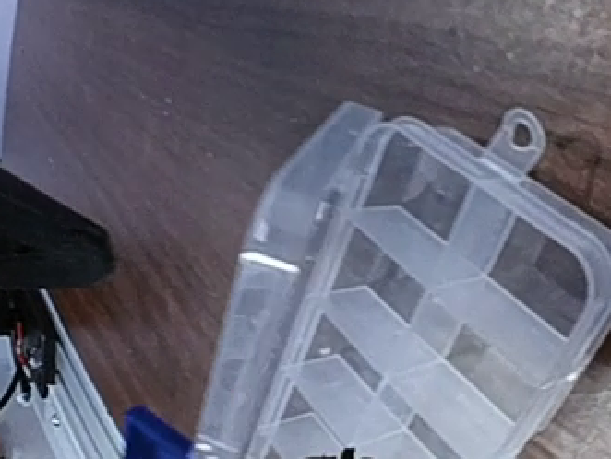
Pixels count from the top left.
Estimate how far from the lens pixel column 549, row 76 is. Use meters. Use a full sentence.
Pixel column 549, row 76 is at a depth of 0.119 m.
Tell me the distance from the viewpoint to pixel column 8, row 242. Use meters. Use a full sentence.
The distance between the lens and pixel column 8, row 242 is 0.148 m.
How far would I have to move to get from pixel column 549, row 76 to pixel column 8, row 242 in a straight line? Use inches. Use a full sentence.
Pixel column 8, row 242 lies at a distance from pixel column 549, row 76 of about 5.3 in.
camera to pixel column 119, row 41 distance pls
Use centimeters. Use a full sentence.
Pixel column 119, row 41 has a depth from the camera of 30.4 cm.
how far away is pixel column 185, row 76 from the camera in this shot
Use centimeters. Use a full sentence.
The distance from the camera to pixel column 185, row 76 is 24.4 cm.
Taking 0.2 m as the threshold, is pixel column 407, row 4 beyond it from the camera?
no
